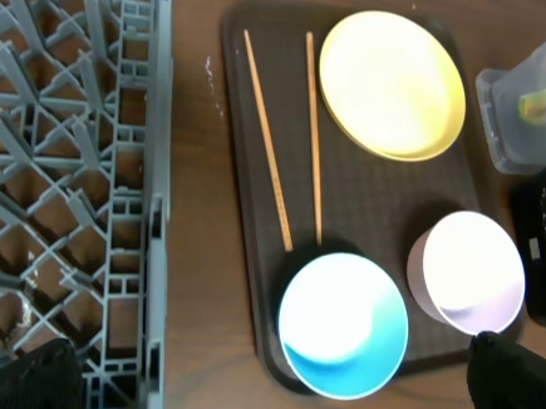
**Question:** Going 700 mm along the direction the fingers point: short of the shallow black tray @ 387,198 still?
**Answer:** no

**Question:** Find the left/right offset of the shallow black tray @ 387,198 relative to the tips of the gripper. No need to be exact.
**Answer:** Close to 129 mm right.

**Question:** Suppose you drive the end effector forward by 180 mm. Would you still come up short of the yellow plate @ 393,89?
**Answer:** yes

**Question:** Where's the yellow plate relative to the claw, left or right?
**Answer:** Looks like right.

